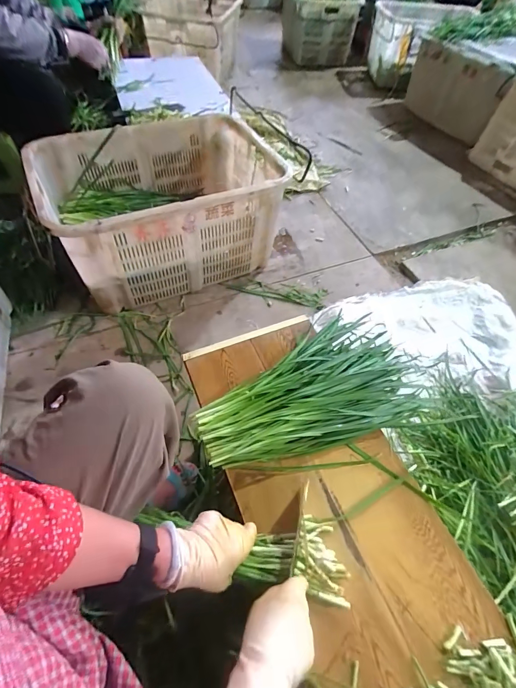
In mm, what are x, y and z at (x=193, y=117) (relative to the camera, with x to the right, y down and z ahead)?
(-223, -779, 1187)

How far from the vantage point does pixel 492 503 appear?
2.572 ft

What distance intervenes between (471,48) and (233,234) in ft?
6.262

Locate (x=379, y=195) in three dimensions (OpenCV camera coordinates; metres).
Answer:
(0.583, -0.711, 1.657)

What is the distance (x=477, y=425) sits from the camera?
36.62 inches

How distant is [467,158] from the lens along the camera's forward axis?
6.529ft

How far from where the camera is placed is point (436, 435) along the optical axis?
907 millimetres

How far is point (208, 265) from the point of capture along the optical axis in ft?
3.645

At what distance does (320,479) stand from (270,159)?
1.015m

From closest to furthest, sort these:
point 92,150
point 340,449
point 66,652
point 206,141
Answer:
point 66,652 → point 340,449 → point 92,150 → point 206,141

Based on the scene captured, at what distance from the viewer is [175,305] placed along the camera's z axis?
1.156m

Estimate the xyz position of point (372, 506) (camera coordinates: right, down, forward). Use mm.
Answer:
(195, 277, 589)

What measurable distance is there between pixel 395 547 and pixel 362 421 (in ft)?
0.680

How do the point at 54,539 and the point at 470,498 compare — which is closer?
the point at 54,539

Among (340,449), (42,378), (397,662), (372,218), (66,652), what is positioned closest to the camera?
(66,652)

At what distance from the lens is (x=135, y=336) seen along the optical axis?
1066mm

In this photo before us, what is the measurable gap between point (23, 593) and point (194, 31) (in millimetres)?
2615

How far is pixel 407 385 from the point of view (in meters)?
0.733

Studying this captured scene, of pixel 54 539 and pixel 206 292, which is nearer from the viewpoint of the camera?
pixel 54 539

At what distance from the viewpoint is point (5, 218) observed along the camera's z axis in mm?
1398

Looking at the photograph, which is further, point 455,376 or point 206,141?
point 206,141

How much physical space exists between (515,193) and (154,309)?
1.936 meters

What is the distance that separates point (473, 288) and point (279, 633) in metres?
1.277
